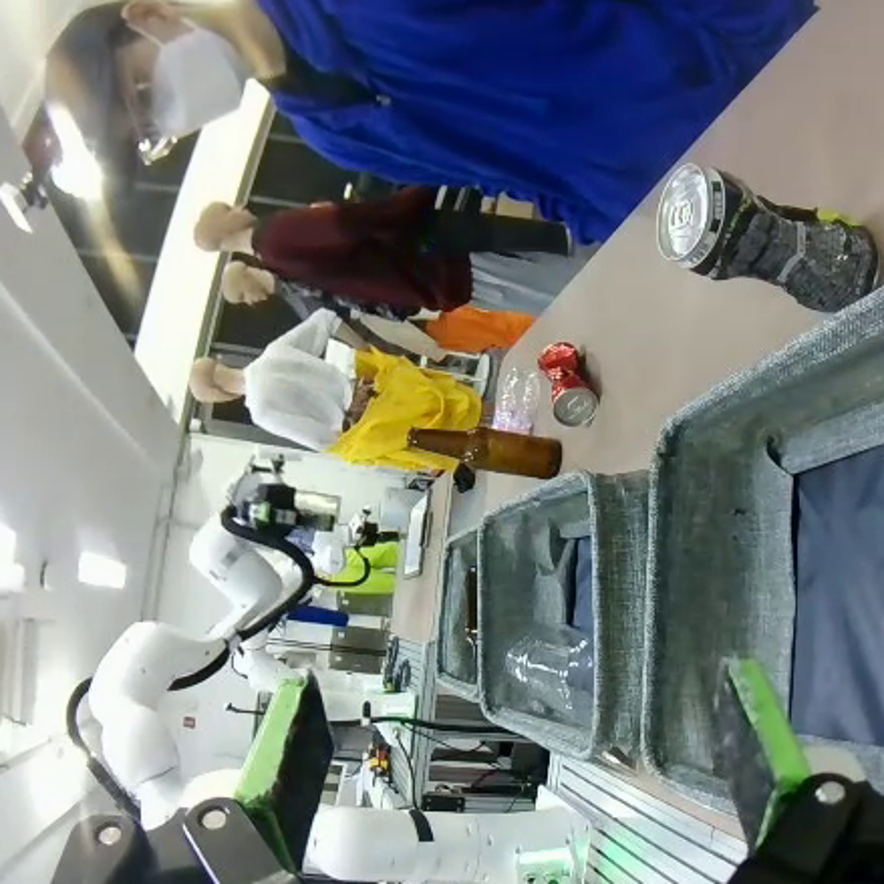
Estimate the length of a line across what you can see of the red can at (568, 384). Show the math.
True size ≈ 10.4 cm
Endpoints: (555, 342), (581, 425)
Size in the image = √((581 − 555)² + (425 − 342)²) = 87 px
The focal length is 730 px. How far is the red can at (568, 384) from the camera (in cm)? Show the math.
Distance = focal length × true size / size in the image = 730 × 10.4 / 87 = 87.3 cm
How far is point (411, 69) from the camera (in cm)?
66.1
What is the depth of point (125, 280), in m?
4.405
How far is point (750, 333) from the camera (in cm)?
51.8
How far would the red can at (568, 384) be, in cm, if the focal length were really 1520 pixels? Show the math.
Distance = focal length × true size / size in the image = 1520 × 10.4 / 87 = 181.7 cm
